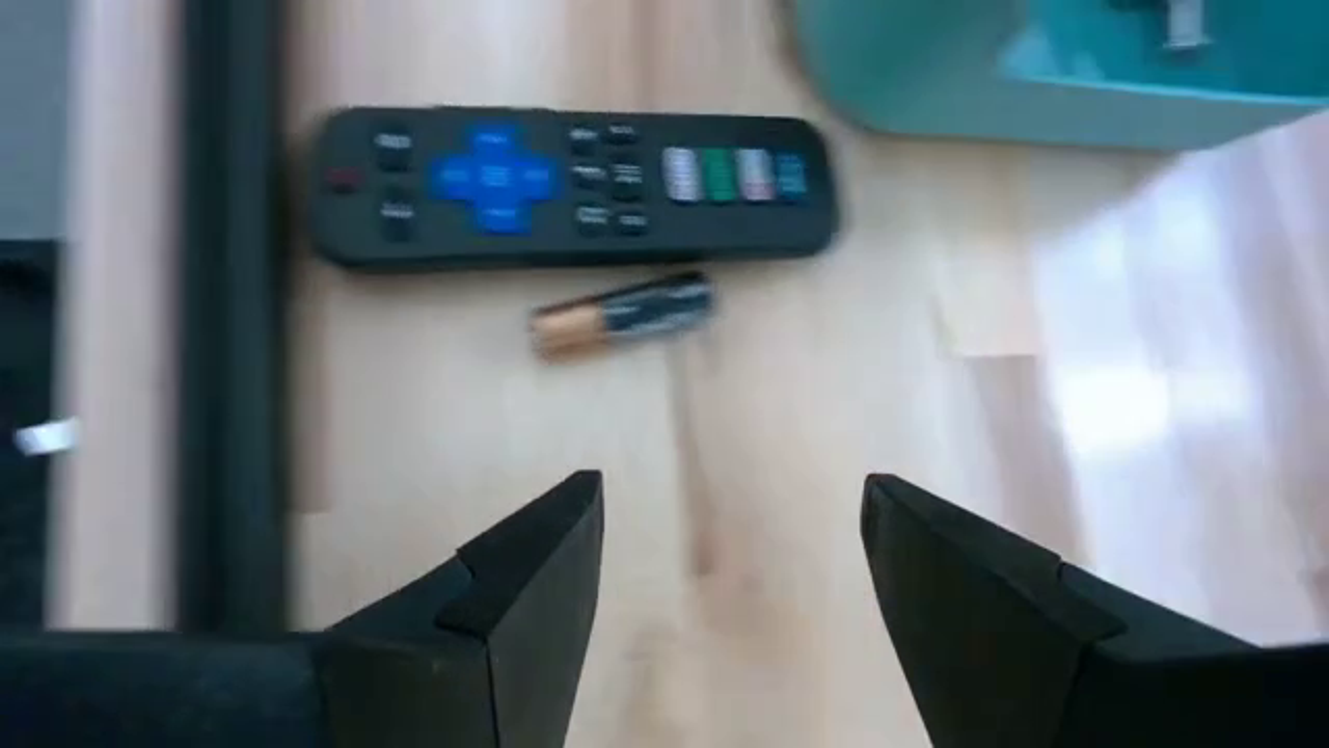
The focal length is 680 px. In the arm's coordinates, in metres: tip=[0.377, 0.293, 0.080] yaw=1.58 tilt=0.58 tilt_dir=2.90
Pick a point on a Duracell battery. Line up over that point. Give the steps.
Duracell battery: pixel (657, 308)
Spot straight below the gripper: (666, 509)
Offset right in the picture ~ -0.005 m
Offset up in the picture ~ 0.052 m
Picture right, in the arm's axes = (cos(yaw), sin(yaw)) = (cos(1.58), sin(1.58)) = (-0.009, 1.000)
Picture up, in the arm's axes = (-sin(yaw), cos(yaw)) = (-1.000, -0.009)
Move = offset right * picture right + offset up * picture up = -0.005 * (-0.009, 1.000) + 0.052 * (-1.000, -0.009) = (-0.052, -0.005) m
Goal = tip + move = (0.377, 0.293) + (-0.052, -0.005) = (0.325, 0.288) m
Length of the move = sqrt((-0.052)**2 + (-0.005)**2) = 0.052 m
Lined up before moving (within 0.02 m)? 0.052 >= 0.02, so no
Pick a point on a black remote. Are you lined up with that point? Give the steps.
Black remote: pixel (453, 185)
Spot straight below the gripper: (666, 509)
Offset right in the picture ~ -0.055 m
Offset up in the picture ~ 0.075 m
Picture right, in the arm's axes = (cos(yaw), sin(yaw)) = (cos(1.58), sin(1.58)) = (-0.009, 1.000)
Picture up, in the arm's axes = (-sin(yaw), cos(yaw)) = (-1.000, -0.009)
Move = offset right * picture right + offset up * picture up = -0.055 * (-0.009, 1.000) + 0.075 * (-1.000, -0.009) = (-0.075, -0.056) m
Goal = tip + move = (0.377, 0.293) + (-0.075, -0.056) = (0.302, 0.237) m
Length of the move = sqrt((-0.075)**2 + (-0.056)**2) = 0.094 m
Lined up (within 0.02 m)? 0.094 >= 0.02, so no
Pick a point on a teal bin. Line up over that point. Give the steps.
Teal bin: pixel (985, 65)
Spot straight below the gripper: (666, 509)
Offset right in the picture ~ 0.076 m
Offset up in the picture ~ 0.109 m
Picture right, in the arm's axes = (cos(yaw), sin(yaw)) = (cos(1.58), sin(1.58)) = (-0.009, 1.000)
Picture up, in the arm's axes = (-sin(yaw), cos(yaw)) = (-1.000, -0.009)
Move = offset right * picture right + offset up * picture up = 0.076 * (-0.009, 1.000) + 0.109 * (-1.000, -0.009) = (-0.110, 0.075) m
Goal = tip + move = (0.377, 0.293) + (-0.110, 0.075) = (0.267, 0.368) m
Length of the move = sqrt((-0.110)**2 + 0.075**2) = 0.133 m
Lined up before moving (within 0.02 m)? 0.133 >= 0.02, so no
